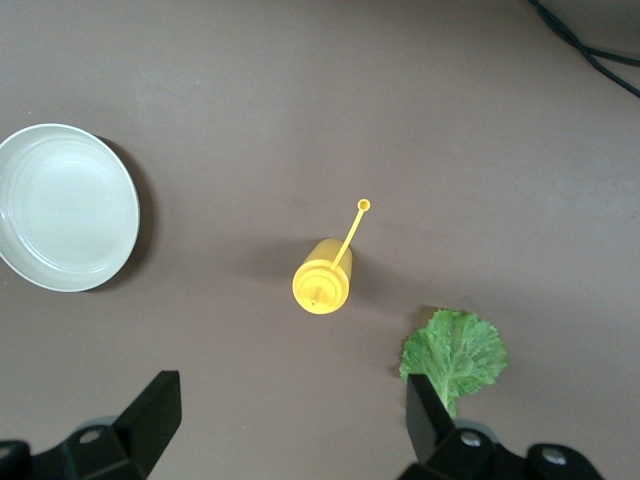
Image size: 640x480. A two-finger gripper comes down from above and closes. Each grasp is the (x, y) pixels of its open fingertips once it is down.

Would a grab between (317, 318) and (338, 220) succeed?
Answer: Yes

